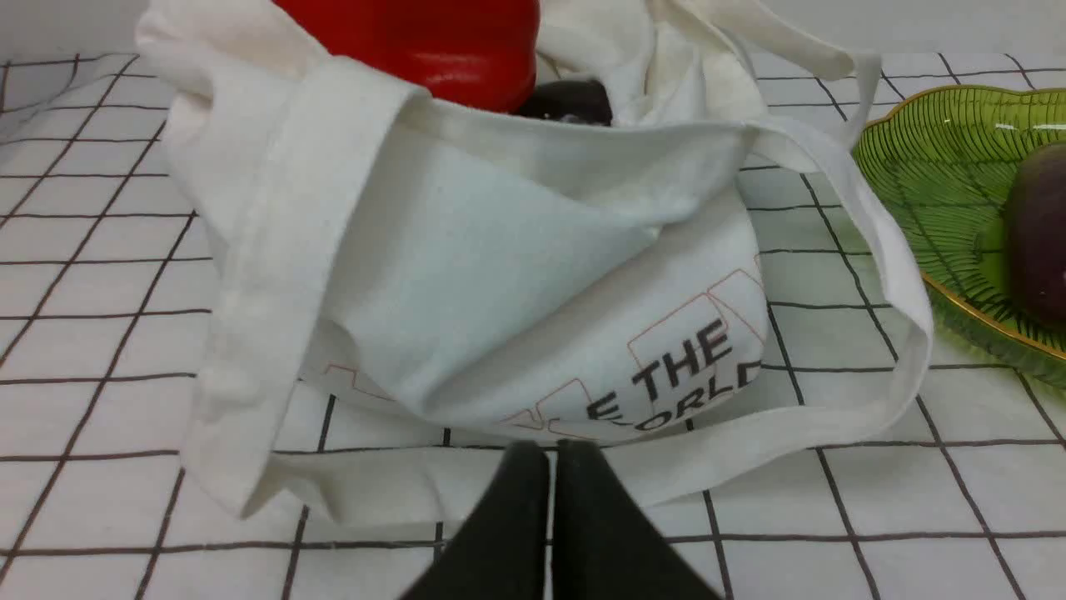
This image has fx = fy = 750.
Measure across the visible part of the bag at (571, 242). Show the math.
True size ≈ 19.6 cm
Endpoints: (219, 266), (892, 221)
Size in pixels = √((892 − 219)² + (266 − 221)²) = 675 px
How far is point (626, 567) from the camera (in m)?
0.079
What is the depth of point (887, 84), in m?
0.524
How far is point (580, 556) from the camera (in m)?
0.084
